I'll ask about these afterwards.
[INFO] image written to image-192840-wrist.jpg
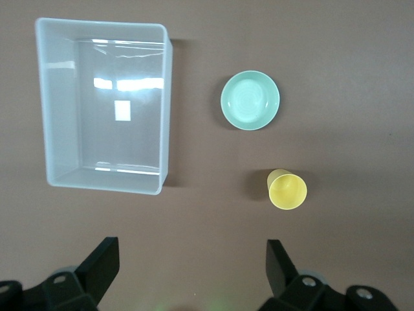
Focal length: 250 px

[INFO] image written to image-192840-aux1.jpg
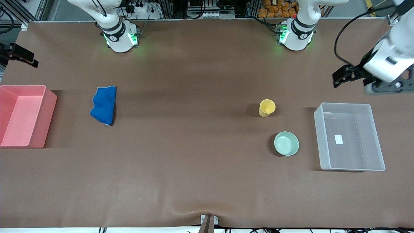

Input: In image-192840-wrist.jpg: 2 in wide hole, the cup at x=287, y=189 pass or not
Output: No.
